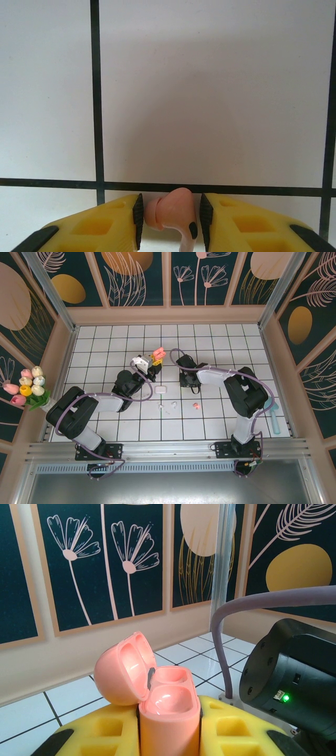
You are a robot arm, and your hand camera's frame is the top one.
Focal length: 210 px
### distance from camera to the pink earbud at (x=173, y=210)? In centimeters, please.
8.5 cm, roughly.

